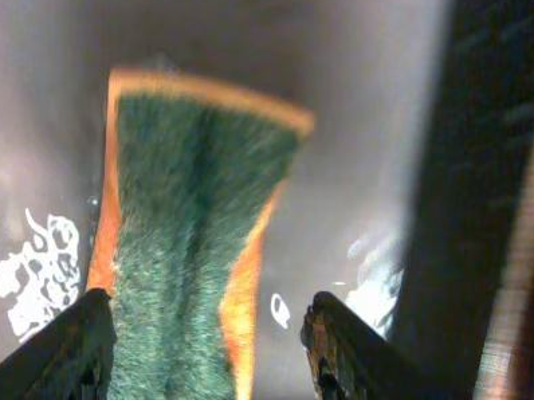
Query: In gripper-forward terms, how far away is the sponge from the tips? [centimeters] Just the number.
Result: 4.2
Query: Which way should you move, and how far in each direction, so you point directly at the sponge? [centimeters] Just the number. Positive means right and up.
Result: (-0.1, 2.3)
